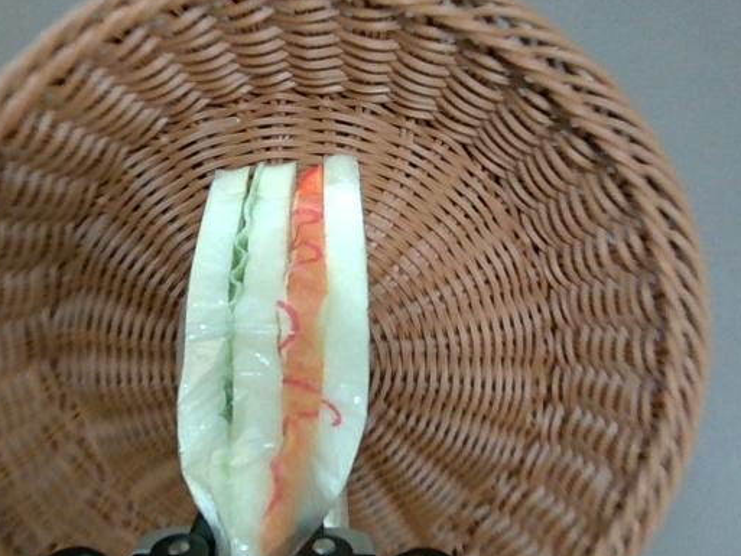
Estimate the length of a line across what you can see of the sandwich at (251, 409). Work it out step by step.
True span ~ 4.7 cm
Opposite edges: (178, 409), (367, 409)
Apparent span = 367 - 178 = 189 px
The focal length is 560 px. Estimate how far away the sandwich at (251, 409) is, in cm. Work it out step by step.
Distance = focal length * true span / apparent span = 560 * 4.7 / 189 = 13.9 cm
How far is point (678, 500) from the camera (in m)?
0.273
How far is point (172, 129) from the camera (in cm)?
22.7
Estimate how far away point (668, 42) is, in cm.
23.1
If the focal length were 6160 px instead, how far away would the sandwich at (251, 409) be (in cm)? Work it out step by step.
Distance = focal length * true span / apparent span = 6160 * 4.7 / 189 = 153.2 cm
